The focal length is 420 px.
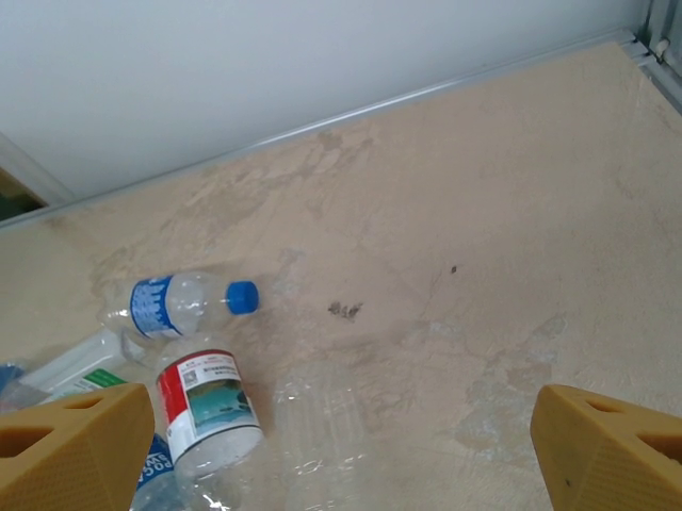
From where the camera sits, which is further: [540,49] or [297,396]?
[540,49]

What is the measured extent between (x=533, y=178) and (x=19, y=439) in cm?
40.1

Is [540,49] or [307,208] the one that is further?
[540,49]

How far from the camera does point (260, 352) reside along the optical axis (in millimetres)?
374

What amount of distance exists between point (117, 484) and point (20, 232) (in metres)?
0.752

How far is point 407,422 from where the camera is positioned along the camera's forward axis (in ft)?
0.971

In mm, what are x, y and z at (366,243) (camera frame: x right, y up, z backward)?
(27, 9, -406)

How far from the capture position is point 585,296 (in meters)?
0.304

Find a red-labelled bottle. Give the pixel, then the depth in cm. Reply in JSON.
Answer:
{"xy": [208, 411], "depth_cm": 28.7}

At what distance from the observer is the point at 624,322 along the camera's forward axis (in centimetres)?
28.5

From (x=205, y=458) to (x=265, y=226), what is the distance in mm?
255

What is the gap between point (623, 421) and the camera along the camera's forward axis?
0.239 feet

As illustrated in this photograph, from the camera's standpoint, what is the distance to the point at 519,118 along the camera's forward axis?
43.4 centimetres

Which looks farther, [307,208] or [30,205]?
[30,205]

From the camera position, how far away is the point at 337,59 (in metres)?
0.564

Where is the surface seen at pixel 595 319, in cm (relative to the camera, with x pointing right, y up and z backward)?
(18.0, -4.7, -29.2)

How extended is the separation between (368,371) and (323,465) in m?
0.075

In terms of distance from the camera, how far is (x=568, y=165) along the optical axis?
378 mm

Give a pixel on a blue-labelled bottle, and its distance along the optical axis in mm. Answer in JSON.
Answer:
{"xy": [177, 305], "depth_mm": 379}
